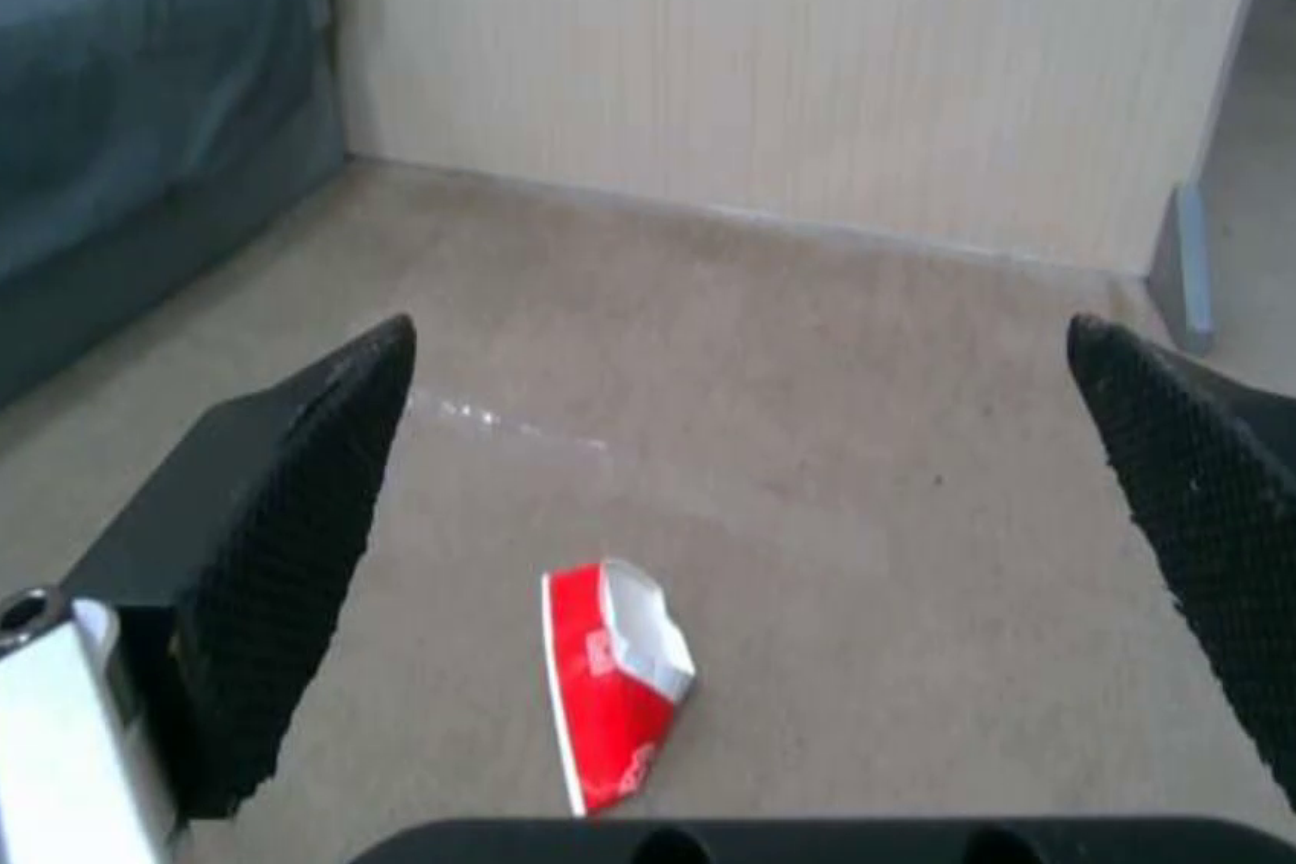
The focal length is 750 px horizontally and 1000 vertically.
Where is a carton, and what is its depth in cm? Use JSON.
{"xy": [612, 675], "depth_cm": 53.7}
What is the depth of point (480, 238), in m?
1.053
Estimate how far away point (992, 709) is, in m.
0.550
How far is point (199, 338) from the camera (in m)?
0.891
